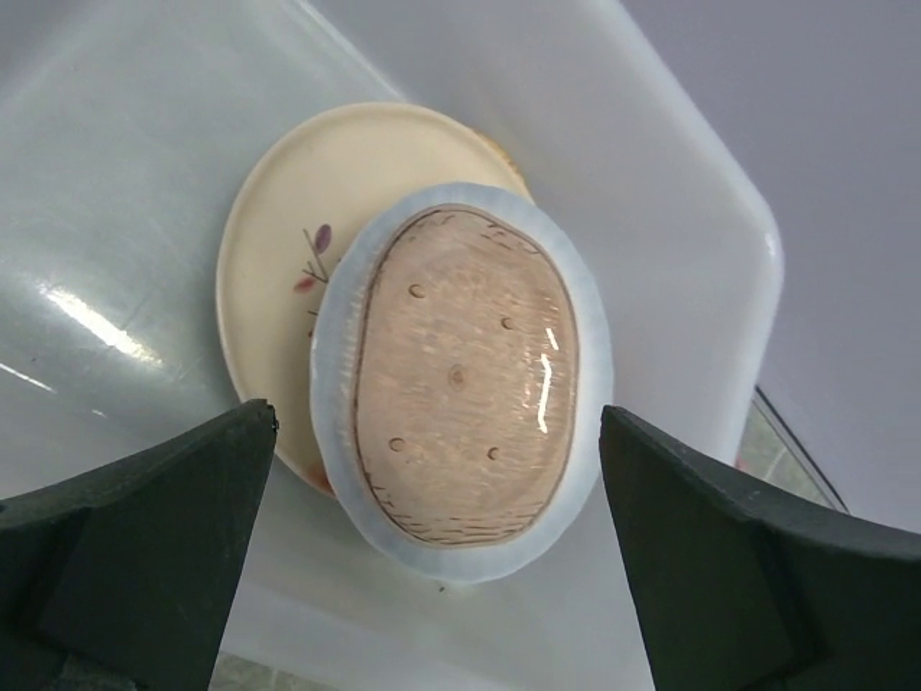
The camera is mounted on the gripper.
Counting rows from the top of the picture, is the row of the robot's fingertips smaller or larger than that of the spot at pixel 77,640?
Smaller
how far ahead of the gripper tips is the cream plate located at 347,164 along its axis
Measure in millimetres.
Around 163 mm
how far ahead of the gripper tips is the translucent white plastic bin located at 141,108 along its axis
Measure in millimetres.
Around 168 mm
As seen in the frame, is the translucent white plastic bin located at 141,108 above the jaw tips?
Yes
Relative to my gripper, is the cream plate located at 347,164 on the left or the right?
Left
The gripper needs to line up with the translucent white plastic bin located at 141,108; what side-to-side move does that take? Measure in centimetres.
Left by 14.4 cm
